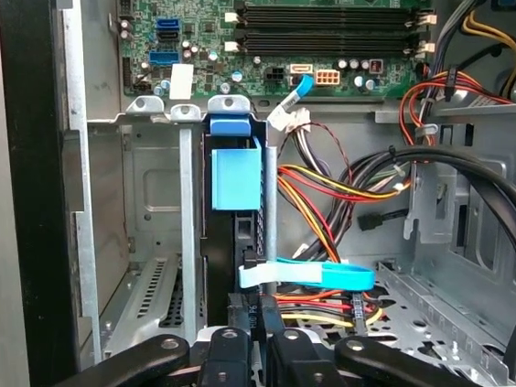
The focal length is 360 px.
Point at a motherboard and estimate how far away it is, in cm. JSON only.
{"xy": [261, 18], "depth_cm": 27.5}
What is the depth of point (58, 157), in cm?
13.3
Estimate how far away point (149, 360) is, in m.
0.094
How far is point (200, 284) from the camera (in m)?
0.167
